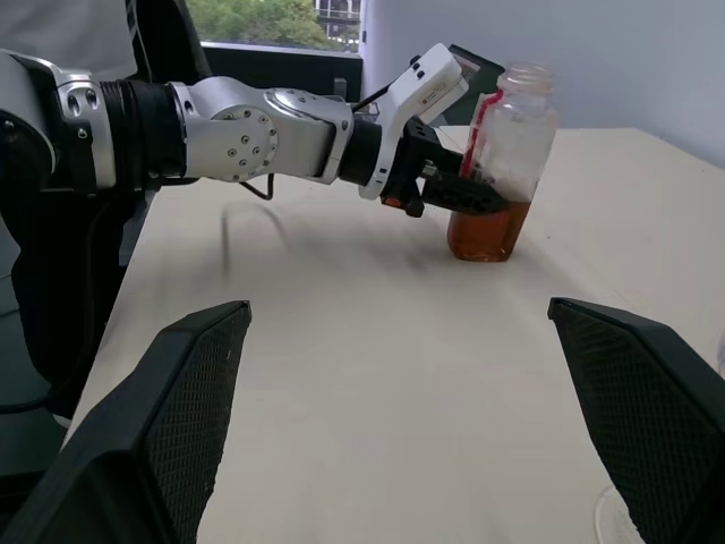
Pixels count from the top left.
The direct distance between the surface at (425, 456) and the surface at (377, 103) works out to 10.0 inches.
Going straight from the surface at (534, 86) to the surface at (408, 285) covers 6.9 inches.
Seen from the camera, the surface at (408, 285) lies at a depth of 13.9 inches.
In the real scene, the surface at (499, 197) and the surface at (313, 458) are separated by 9.8 inches, point to point.
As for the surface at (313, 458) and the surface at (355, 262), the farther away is the surface at (355, 262).
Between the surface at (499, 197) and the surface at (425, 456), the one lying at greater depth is the surface at (499, 197).
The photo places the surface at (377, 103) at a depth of 13.6 inches.
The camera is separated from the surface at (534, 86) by 13.0 inches.
